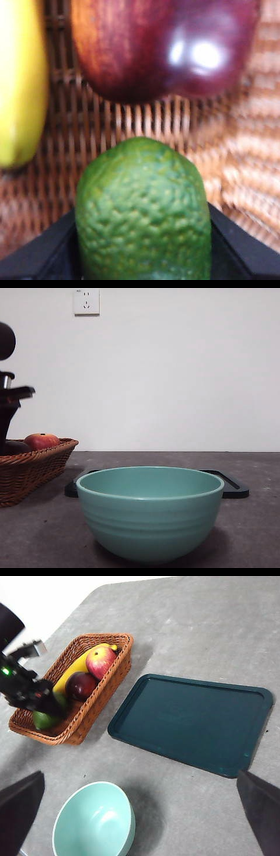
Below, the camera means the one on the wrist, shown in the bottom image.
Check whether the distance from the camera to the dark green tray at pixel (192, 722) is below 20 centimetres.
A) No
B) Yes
A
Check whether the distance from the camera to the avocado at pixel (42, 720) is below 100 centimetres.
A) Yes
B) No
A
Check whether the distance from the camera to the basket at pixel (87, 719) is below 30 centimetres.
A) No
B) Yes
A
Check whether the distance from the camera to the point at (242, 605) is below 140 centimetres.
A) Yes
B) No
A
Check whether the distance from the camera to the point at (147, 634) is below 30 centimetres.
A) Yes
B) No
B
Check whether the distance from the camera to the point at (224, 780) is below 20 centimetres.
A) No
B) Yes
A
